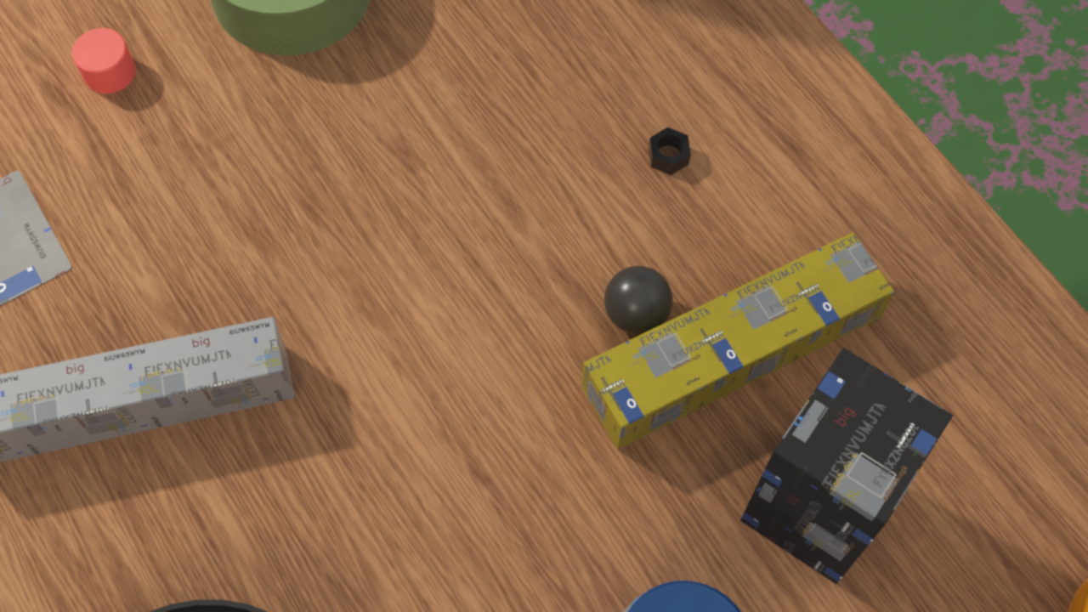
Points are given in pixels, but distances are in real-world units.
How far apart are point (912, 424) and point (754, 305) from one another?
6.00 inches

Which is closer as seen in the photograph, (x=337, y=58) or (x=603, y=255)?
(x=603, y=255)

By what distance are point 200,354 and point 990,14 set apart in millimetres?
1385

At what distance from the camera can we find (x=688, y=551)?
0.834 m

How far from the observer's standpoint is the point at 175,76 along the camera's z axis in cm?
97.1

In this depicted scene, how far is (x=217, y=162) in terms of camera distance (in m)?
0.942

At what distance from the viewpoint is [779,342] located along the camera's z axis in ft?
2.783

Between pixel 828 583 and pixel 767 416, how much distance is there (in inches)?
4.25

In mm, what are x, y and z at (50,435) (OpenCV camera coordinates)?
(-291, 76, 834)

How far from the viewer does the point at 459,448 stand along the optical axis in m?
0.860

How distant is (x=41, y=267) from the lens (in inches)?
35.71

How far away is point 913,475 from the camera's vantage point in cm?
72.3

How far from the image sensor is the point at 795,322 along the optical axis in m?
0.854

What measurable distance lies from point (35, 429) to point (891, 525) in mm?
506

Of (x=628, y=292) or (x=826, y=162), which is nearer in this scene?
(x=628, y=292)

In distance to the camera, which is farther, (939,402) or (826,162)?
(826,162)

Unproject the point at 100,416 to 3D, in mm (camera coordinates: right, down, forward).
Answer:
(-259, 65, 828)
